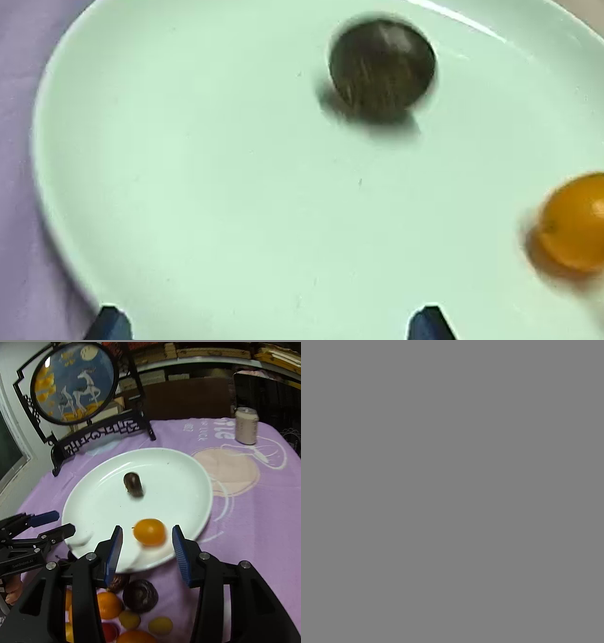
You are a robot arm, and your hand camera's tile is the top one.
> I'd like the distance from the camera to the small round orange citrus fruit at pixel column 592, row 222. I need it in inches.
Around 6.7 in
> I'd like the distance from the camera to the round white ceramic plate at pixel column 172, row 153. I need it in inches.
Around 8.3 in
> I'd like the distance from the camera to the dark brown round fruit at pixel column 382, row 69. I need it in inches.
Around 8.5 in
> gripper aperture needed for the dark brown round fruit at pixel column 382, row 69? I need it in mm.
Around 42 mm
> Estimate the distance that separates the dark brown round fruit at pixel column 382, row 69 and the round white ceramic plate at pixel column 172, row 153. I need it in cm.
Around 8.4 cm
